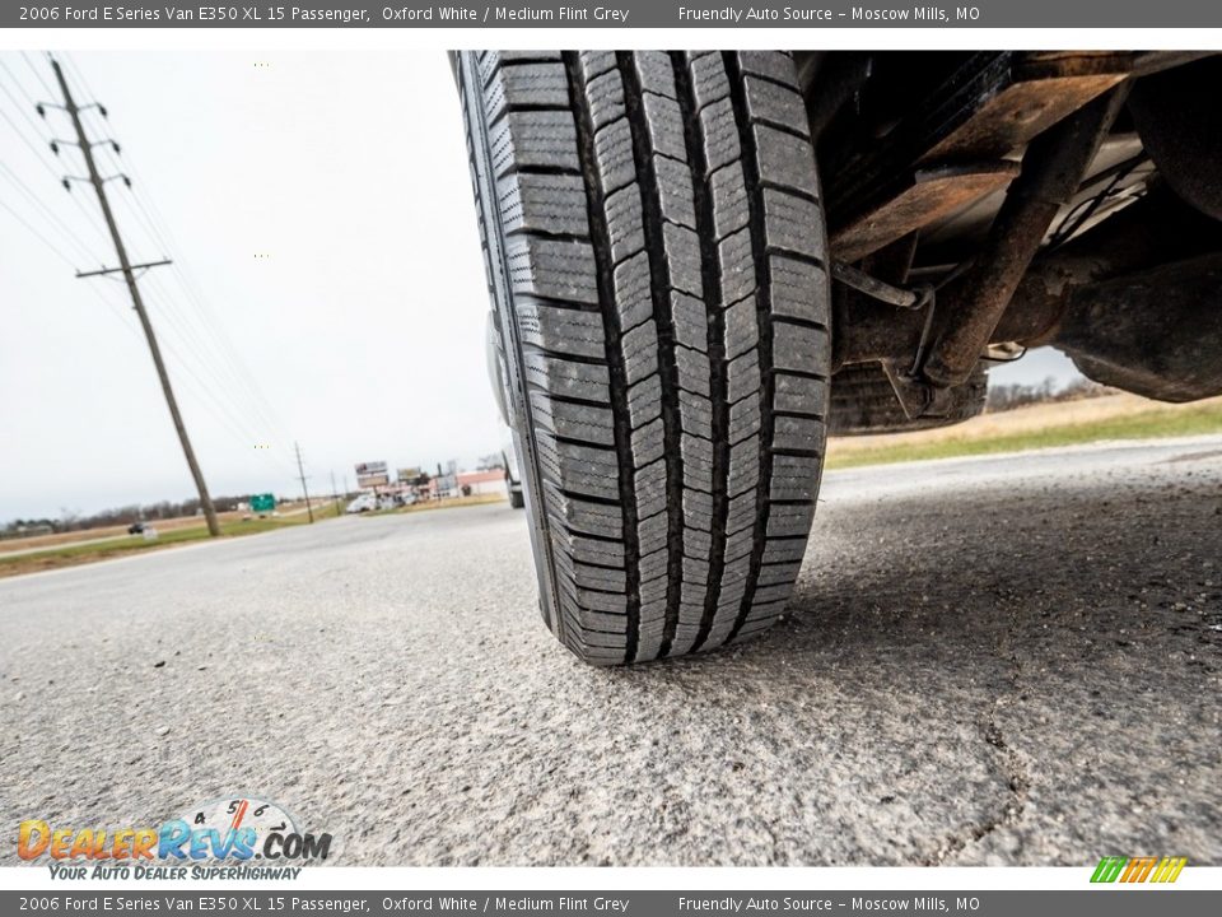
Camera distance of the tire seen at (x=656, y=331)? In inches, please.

approx. 19.2 in

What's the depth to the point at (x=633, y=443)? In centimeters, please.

approx. 50.3 cm

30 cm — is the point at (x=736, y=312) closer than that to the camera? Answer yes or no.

no

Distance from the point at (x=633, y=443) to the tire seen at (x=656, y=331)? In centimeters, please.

approx. 8.4 cm

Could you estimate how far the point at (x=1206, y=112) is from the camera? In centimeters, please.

approx. 56.0 cm

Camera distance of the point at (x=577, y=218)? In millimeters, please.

approx. 470 mm

